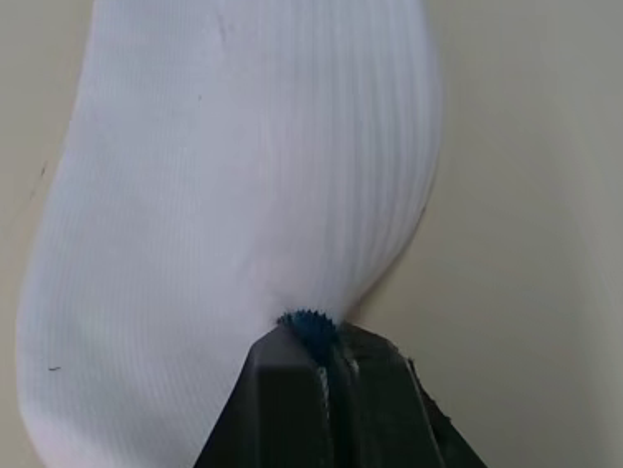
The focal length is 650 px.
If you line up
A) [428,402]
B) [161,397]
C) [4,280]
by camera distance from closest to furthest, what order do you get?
1. [428,402]
2. [161,397]
3. [4,280]

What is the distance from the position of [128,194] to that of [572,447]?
85mm

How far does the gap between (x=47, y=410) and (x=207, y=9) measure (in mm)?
91

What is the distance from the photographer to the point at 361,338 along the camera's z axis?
3.45 inches

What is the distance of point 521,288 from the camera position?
10.0 centimetres

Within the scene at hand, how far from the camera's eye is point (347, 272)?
10.2 cm

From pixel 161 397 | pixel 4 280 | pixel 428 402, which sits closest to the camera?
pixel 428 402

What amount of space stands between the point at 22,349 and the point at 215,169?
0.153 ft

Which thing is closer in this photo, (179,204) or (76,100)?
(179,204)

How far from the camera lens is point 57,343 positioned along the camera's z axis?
0.352 ft

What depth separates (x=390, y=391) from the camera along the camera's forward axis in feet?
0.24

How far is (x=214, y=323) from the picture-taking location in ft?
0.33

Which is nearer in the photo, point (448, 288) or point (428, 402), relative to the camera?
point (428, 402)

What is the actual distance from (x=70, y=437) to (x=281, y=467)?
5.3 cm

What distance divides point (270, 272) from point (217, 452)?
4.1 cm

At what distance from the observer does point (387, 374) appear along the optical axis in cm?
7.7

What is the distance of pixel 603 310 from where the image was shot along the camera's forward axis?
0.10 meters

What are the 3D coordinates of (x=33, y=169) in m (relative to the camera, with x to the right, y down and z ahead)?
(-0.060, -0.014, 0.137)

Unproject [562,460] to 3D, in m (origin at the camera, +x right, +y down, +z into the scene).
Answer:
(0.033, 0.030, 0.087)

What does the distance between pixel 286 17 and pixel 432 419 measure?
0.09m

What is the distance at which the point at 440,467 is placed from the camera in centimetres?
6.3

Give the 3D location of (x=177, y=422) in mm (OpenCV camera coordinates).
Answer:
(-20, 28, 94)
